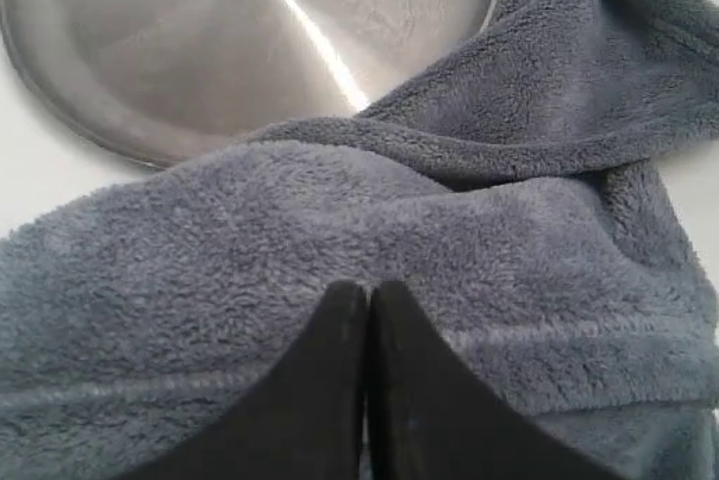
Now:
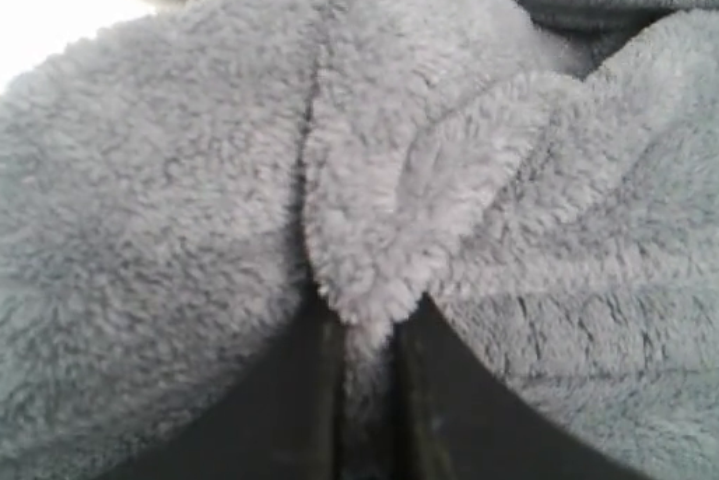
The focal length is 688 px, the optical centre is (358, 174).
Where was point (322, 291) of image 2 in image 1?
moved
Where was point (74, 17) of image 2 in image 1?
[45, 183]
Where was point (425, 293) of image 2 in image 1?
moved
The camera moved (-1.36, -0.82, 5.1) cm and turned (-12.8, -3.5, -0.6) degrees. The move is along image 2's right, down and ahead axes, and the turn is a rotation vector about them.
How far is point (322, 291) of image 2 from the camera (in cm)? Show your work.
Same point in image 1: it moved, so can't triangulate
Depth ≈ 10.7 cm
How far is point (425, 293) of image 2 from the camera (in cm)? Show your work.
Same point in image 1: it moved, so can't triangulate
Depth ≈ 11.0 cm
